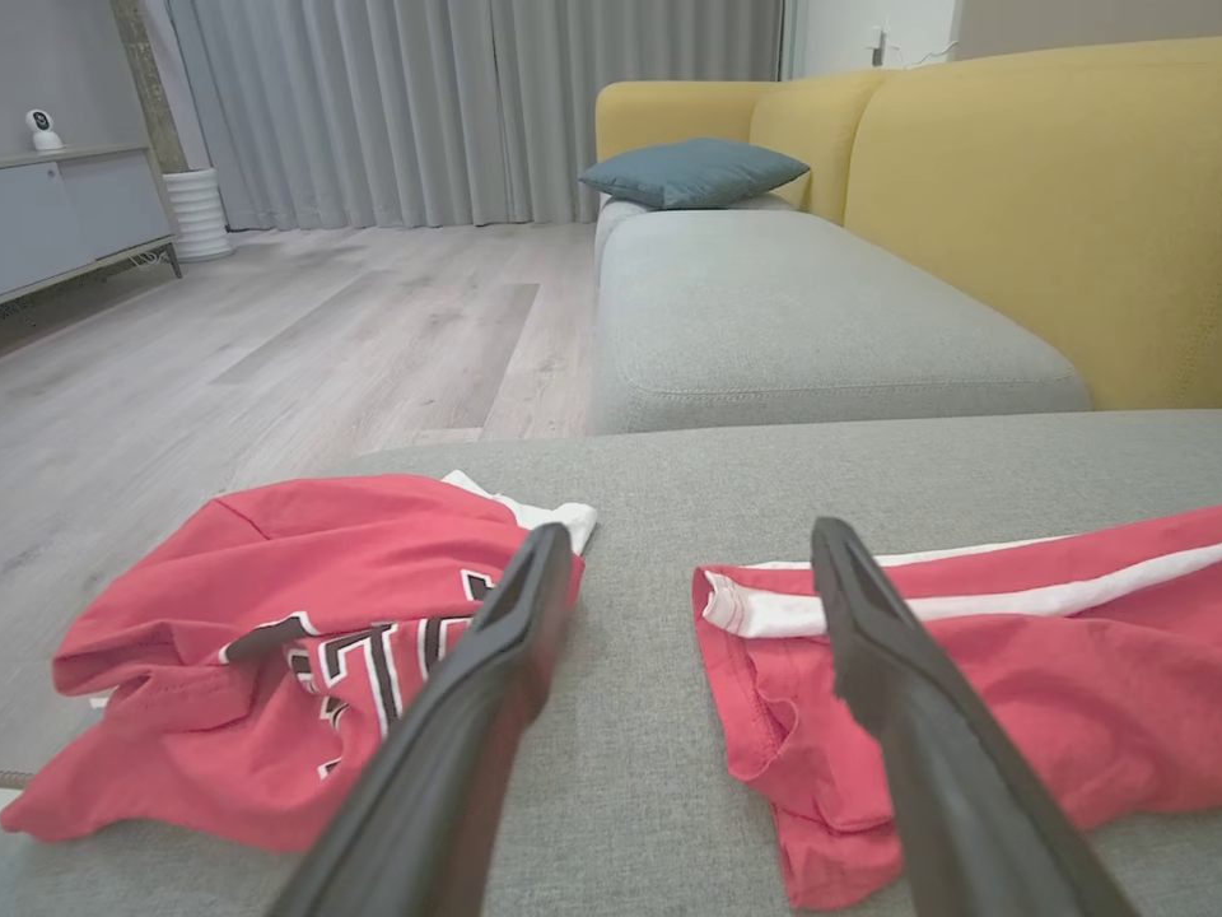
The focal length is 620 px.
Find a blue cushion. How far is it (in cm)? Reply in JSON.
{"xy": [702, 173], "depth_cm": 159.2}
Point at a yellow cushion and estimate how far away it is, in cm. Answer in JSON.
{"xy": [1199, 199], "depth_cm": 59.4}
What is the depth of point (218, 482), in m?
1.113
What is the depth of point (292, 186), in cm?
330.1
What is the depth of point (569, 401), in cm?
142.1
